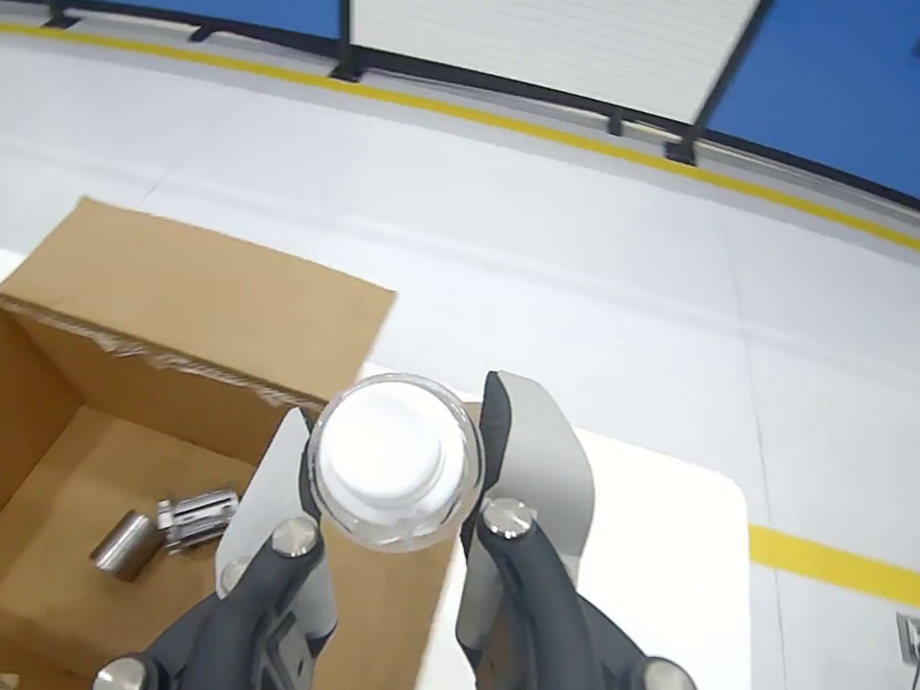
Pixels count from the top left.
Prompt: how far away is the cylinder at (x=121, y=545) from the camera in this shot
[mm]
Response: 401 millimeters

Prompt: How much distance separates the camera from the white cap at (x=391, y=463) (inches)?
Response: 4.0 inches

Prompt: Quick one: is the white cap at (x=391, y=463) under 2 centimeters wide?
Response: no

